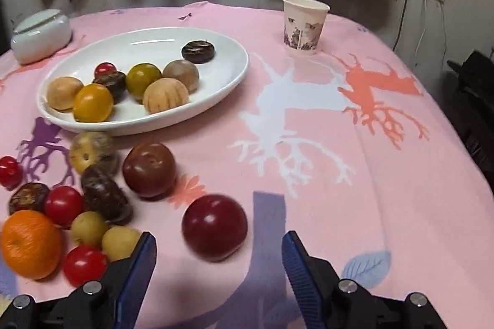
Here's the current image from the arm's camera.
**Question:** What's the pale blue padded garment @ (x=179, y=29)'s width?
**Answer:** There isn't a pale blue padded garment in this view.

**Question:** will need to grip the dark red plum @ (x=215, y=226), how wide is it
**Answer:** Approximately 4 cm

